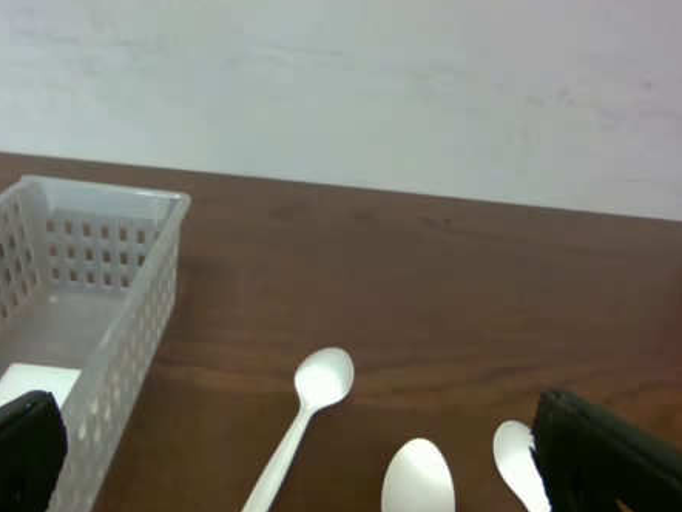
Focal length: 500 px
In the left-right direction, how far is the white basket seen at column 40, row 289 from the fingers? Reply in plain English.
Laterally, the white basket seen at column 40, row 289 lies away from the gripper tips by 0.191 meters to the left.
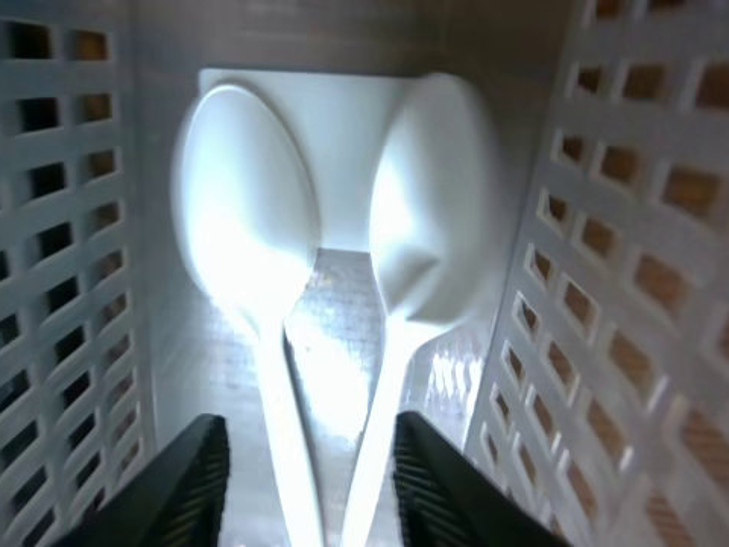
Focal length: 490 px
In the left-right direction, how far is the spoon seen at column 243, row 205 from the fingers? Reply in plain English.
Laterally, the spoon seen at column 243, row 205 lies away from the gripper tips by 0.015 meters to the left.
